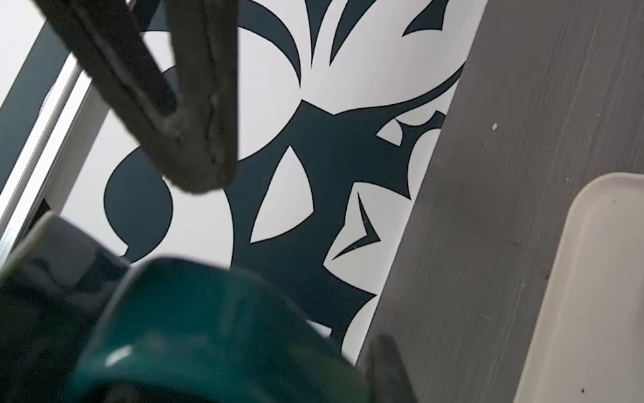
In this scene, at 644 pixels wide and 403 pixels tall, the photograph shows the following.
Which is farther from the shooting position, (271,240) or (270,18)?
(271,240)

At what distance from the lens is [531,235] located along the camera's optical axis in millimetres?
373

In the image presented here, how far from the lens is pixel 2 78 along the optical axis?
46.9 cm

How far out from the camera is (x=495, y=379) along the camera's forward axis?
1.214 ft

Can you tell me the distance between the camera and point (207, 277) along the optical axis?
2.55 inches

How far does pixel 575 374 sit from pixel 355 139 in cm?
35.0

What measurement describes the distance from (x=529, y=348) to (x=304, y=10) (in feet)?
1.38

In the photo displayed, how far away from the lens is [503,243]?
40.2 centimetres

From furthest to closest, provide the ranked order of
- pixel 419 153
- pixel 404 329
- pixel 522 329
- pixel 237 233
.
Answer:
1. pixel 419 153
2. pixel 237 233
3. pixel 404 329
4. pixel 522 329

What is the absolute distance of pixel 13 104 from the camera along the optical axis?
47.6 centimetres

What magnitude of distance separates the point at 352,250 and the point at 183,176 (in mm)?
517

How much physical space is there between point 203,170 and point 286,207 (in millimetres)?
484

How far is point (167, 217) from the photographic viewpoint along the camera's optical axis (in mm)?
541

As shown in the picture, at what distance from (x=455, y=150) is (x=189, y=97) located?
0.47 meters

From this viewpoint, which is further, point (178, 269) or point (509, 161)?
point (509, 161)

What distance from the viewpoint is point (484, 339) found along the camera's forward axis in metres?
0.39

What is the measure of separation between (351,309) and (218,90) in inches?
21.81

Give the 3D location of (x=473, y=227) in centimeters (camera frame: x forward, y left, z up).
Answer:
(44.4, -15.1, -2.2)

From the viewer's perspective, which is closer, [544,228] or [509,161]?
[544,228]

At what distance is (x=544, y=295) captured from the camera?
34.8 centimetres

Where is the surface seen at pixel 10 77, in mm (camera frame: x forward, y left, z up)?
(470, 325, 123)

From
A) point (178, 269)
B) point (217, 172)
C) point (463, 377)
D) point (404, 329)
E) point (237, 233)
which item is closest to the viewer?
point (178, 269)

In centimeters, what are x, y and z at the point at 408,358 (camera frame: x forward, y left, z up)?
(48.2, -9.0, -14.3)
